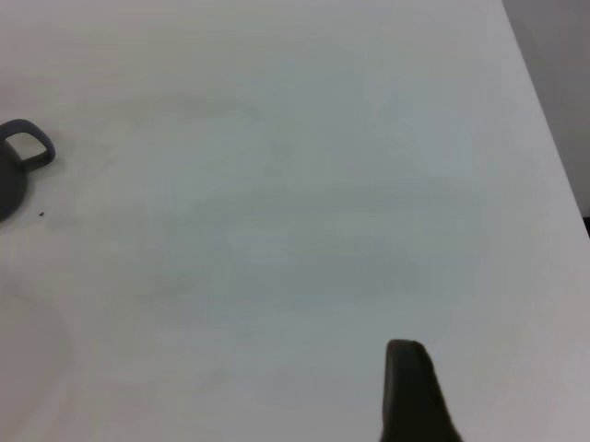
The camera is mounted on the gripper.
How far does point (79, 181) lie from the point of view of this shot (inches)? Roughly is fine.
22 in
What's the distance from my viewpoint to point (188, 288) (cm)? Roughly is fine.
51 cm
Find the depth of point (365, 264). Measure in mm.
526 mm
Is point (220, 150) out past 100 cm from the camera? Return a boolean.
false
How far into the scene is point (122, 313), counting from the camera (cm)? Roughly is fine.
50 cm
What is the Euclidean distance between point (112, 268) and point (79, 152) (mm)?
143 mm
